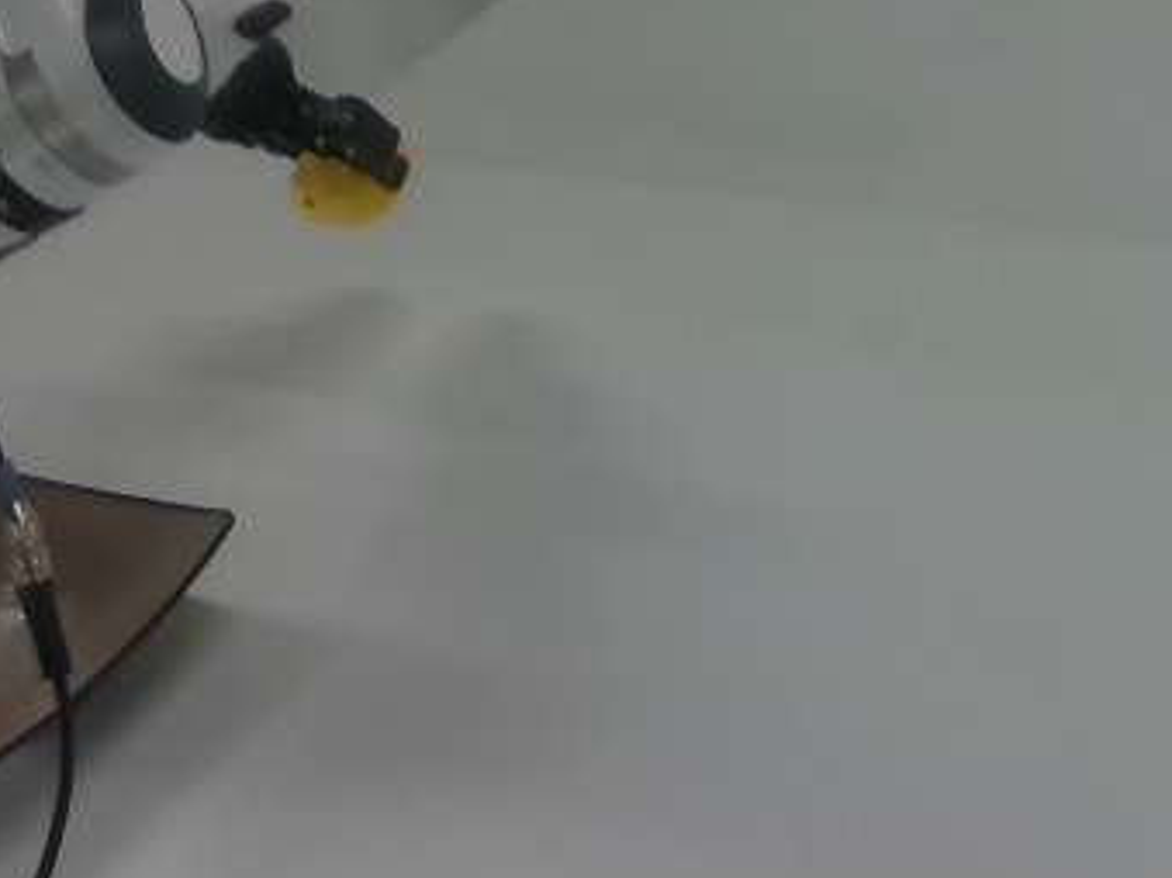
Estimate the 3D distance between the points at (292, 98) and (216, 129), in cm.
4.9
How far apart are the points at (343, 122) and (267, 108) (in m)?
0.045
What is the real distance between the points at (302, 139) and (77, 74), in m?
0.248
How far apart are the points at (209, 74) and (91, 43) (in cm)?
14.2
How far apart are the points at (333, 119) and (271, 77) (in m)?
0.046
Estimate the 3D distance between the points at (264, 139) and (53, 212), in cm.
23.4
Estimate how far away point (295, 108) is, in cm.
127.3
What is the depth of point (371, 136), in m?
1.297
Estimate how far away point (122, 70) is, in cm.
106.6
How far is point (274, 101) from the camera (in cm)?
125.9
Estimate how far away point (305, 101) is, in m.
1.283
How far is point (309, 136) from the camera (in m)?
1.307
